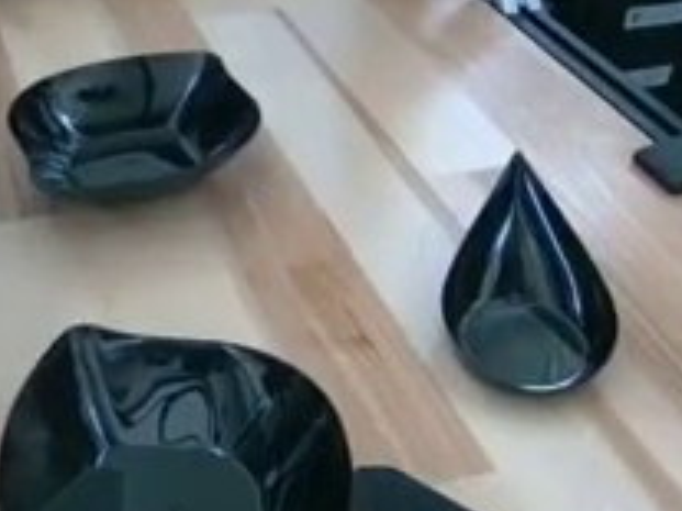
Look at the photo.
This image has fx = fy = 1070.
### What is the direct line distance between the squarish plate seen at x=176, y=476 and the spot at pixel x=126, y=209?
My estimate is 14.8cm.

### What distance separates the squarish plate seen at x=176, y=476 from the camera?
Around 25.3cm.

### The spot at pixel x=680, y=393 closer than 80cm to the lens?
yes

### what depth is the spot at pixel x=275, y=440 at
Around 26.0cm.

